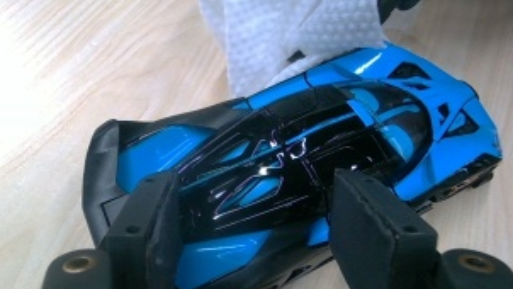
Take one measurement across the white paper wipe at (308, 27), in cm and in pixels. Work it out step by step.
Real size ≈ 6.3 cm
Opposite edges: (214, 35), (378, 22)
Apparent size = √((378 − 214)² + (35 − 22)²) = 165 px
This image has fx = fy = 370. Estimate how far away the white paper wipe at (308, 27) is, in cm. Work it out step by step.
Distance from the camera = focal length × real size ÷ apparent size = 370 × 6.3 ÷ 165 = 14.1 cm
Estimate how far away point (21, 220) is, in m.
0.140
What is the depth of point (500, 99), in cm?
16.5
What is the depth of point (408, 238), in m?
0.066
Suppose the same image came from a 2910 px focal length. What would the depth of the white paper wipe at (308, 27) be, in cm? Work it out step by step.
Distance from the camera = focal length × real size ÷ apparent size = 2910 × 6.3 ÷ 165 = 111.1 cm
